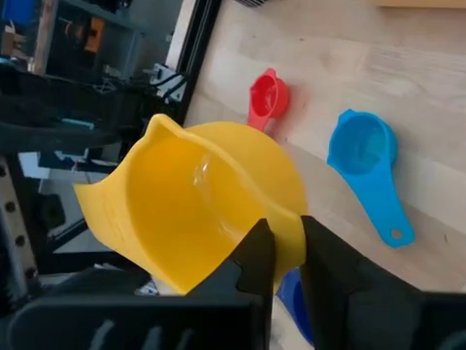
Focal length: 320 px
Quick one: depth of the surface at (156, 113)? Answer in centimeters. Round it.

65 cm

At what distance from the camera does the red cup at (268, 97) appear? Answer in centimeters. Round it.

44 cm

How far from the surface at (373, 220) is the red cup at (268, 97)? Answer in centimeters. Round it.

24 cm

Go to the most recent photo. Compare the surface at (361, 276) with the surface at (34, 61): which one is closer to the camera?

the surface at (361, 276)

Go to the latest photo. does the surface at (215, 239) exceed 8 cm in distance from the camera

yes

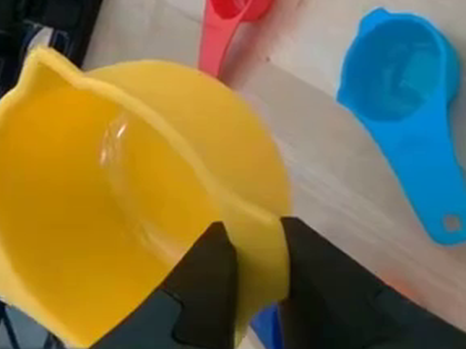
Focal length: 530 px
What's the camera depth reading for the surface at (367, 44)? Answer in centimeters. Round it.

33 cm

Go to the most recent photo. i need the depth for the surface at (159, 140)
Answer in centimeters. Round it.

14 cm

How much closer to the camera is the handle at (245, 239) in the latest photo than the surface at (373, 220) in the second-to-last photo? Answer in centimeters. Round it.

19 cm

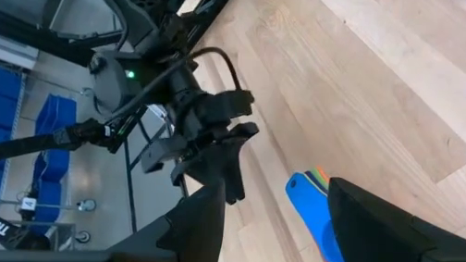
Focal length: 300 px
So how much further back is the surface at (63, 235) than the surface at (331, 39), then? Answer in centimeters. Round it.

253 cm

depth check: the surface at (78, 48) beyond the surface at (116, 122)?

no

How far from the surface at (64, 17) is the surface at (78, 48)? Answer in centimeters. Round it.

548 cm

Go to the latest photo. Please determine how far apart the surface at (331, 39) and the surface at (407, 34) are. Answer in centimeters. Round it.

11 cm

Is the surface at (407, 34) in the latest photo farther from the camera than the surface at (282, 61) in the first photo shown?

no

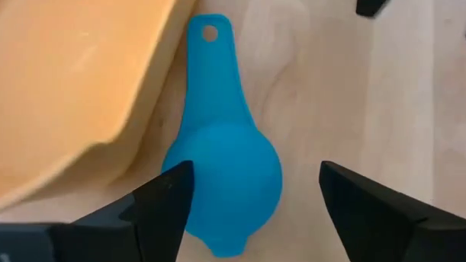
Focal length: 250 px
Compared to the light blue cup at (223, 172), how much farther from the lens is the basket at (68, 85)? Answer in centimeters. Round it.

3 cm

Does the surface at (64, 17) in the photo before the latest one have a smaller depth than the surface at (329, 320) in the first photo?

no

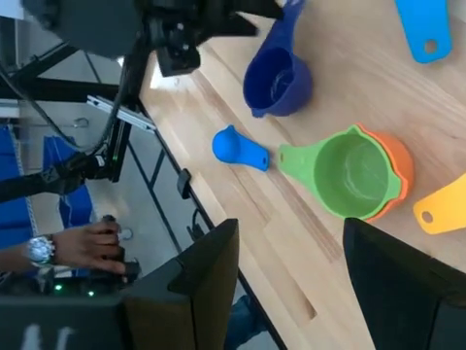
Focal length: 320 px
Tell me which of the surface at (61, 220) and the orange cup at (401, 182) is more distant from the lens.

the surface at (61, 220)

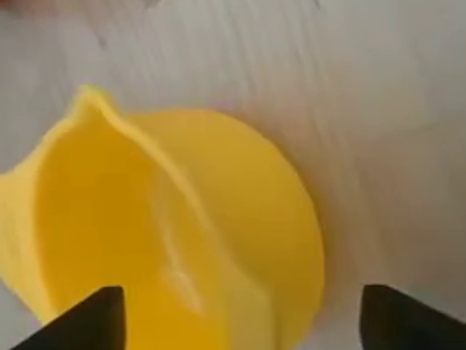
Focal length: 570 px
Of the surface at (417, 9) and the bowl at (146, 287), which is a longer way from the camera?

the bowl at (146, 287)

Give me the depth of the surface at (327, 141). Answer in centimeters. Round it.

13 cm

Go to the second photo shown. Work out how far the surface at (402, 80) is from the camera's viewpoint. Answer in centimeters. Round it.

33 cm

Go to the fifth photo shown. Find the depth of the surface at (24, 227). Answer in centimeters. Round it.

304 cm

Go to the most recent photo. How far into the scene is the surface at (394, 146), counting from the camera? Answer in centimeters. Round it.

12 cm

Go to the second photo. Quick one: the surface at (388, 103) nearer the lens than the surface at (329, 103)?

yes

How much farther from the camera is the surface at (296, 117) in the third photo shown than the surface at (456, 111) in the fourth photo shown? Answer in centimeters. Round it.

30 cm

